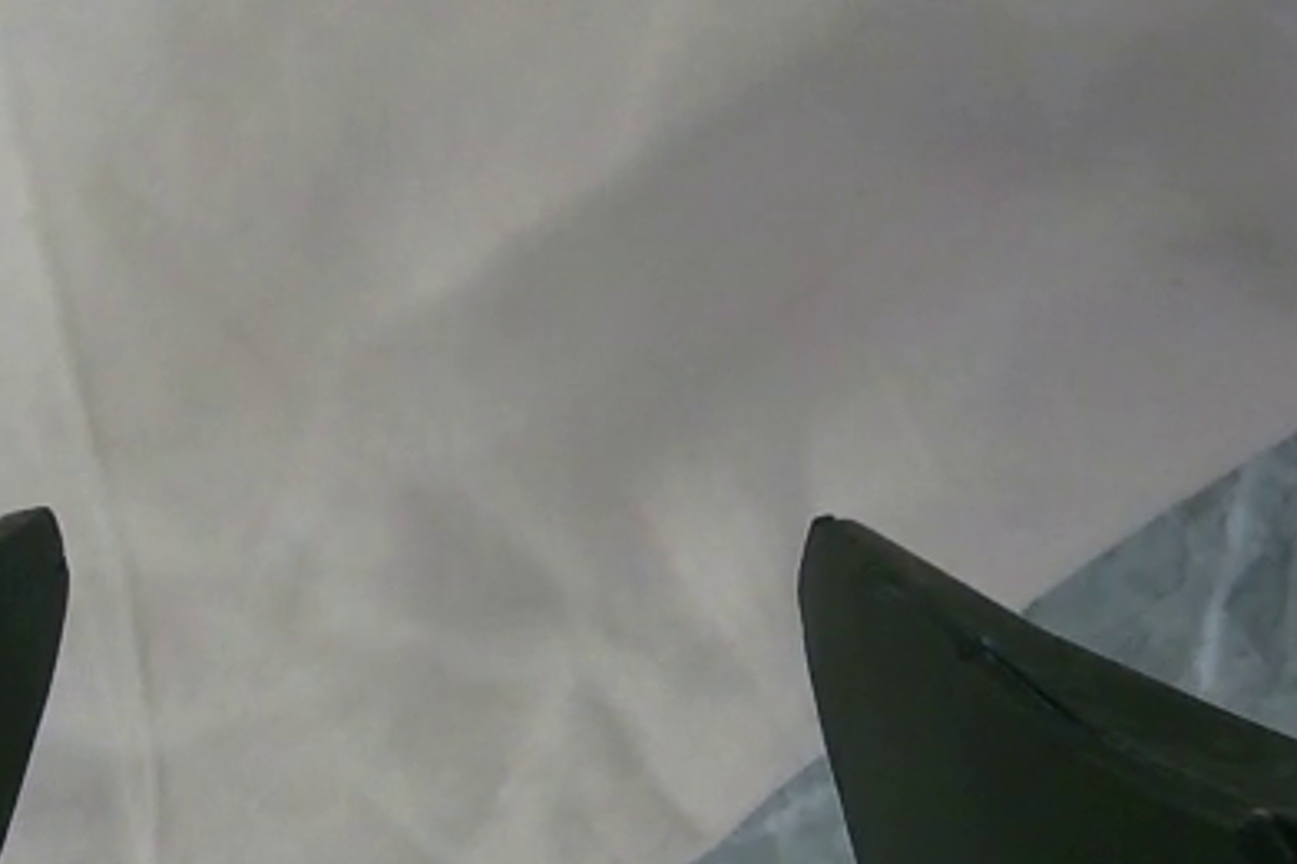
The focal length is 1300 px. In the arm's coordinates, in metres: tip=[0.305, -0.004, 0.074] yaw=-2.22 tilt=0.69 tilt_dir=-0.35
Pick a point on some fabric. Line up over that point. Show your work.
Fabric: at (451, 117)
Spot straight below the gripper: (535, 425)
Error right in the picture ≈ -0.013 m
Error up in the picture ≈ 0.048 m
Picture right, in the arm's axes = (cos(yaw), sin(yaw)) = (cos(-2.22), sin(-2.22)) = (-0.605, -0.797)
Picture up, in the arm's axes = (-sin(yaw), cos(yaw)) = (0.797, -0.605)
Move = error right × picture right + error up × picture up = -0.013 × (-0.605, -0.797) + 0.048 × (0.797, -0.605) = (0.046, -0.019) m
New position = tip + move = (0.305, -0.004) + (0.046, -0.019) = (0.351, -0.023) m
Distance to move = √(0.046² + (-0.019)²) = 0.050 m
Already lined up (within 0.02 m)? 0.050 ≥ 0.02, so no
